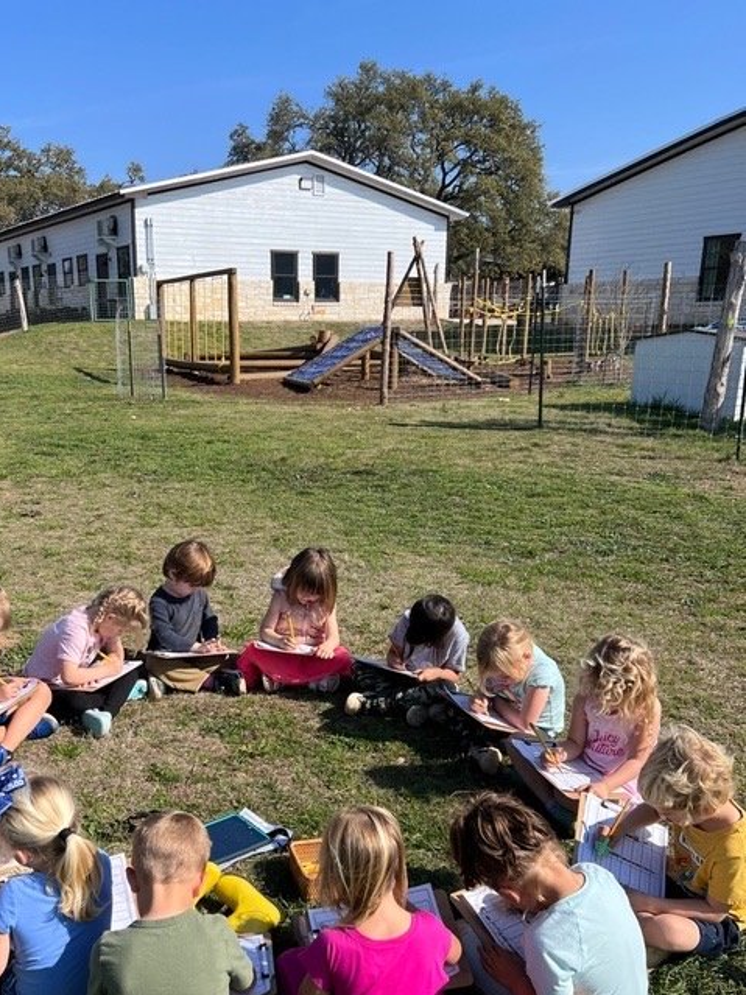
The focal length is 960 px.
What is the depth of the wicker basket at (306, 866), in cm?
348.2
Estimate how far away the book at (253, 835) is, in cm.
372.5
